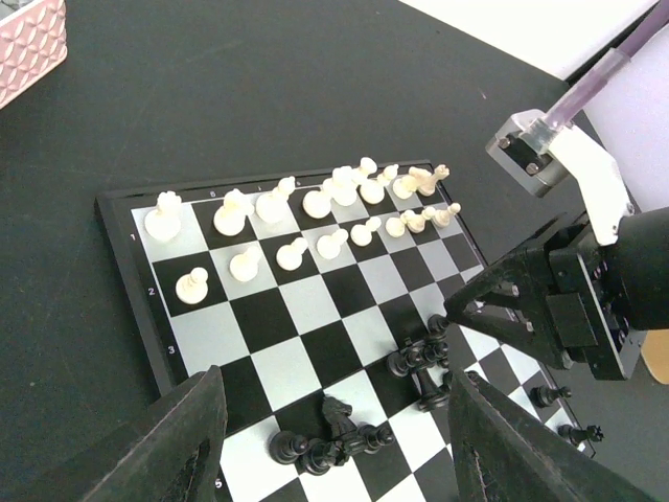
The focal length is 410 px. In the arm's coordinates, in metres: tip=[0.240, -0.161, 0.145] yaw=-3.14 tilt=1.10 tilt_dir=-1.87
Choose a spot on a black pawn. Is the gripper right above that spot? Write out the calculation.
Black pawn: pixel (289, 445)
Where the gripper would land: (194, 453)
Gap right in the image ≈ 0.037 m
Gap up in the image ≈ 0.004 m
Image right, in the arm's axes = (cos(yaw), sin(yaw)) = (cos(-3.14), sin(-3.14)) = (-1.000, -0.002)
Image up, in the arm's axes = (-sin(yaw), cos(yaw)) = (0.002, -1.000)
Move = gap right * image right + gap up * image up = 0.037 * (-1.000, -0.002) + 0.004 * (0.002, -1.000) = (-0.037, -0.004) m
Target = tip + move = (0.240, -0.161) + (-0.037, -0.004) = (0.203, -0.165) m
Length of the move = sqrt((-0.037)^2 + (-0.004)^2) = 0.037 m
Lined up (within 0.02 m)? 0.037 >= 0.02, so no
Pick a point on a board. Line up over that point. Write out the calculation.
Board: pixel (300, 335)
Where the gripper would land: (194, 453)
Gap right in the image ≈ 0.043 m
Gap up in the image ≈ 0.064 m
Image right, in the arm's axes = (cos(yaw), sin(yaw)) = (cos(-3.14), sin(-3.14)) = (-1.000, -0.002)
Image up, in the arm's axes = (-sin(yaw), cos(yaw)) = (0.002, -1.000)
Move = gap right * image right + gap up * image up = 0.043 * (-1.000, -0.002) + 0.064 * (0.002, -1.000) = (-0.043, -0.064) m
Target = tip + move = (0.240, -0.161) + (-0.043, -0.064) = (0.197, -0.225) m
Length of the move = sqrt((-0.043)^2 + (-0.064)^2) = 0.077 m
Lined up already (within 0.02 m)? 0.077 >= 0.02, so no
